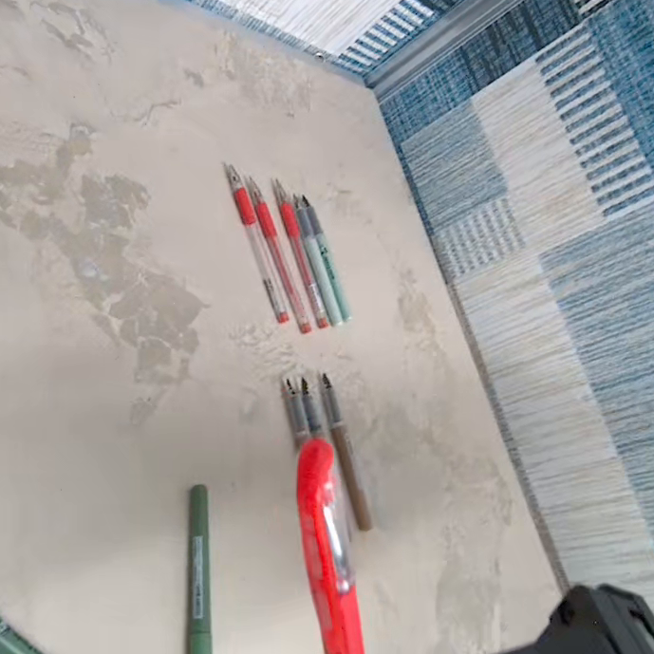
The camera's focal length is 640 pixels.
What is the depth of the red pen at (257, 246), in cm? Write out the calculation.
Physical size ≈ 13.7 cm
Opposite edges: (231, 166), (283, 323)
Size in the image = √((283 - 231)² + (323 - 166)²) = 165 px
Depth = focal length · physical size / size in the image = 640 · 13.7 / 165 = 53.1 cm
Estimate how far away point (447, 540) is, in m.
0.607
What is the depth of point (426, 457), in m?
0.632
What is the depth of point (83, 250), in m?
0.412
